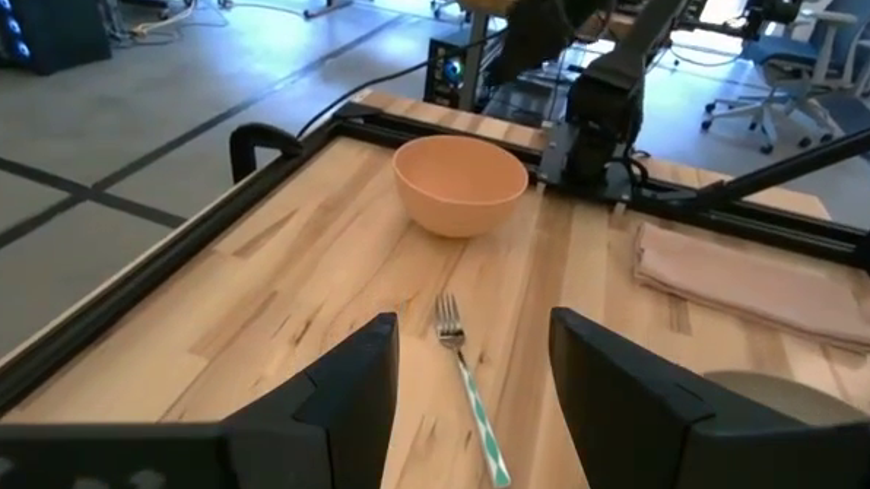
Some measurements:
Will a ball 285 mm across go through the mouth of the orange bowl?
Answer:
nope
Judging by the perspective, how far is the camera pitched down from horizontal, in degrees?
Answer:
approximately 38 degrees
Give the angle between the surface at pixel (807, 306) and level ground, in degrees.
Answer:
approximately 2 degrees
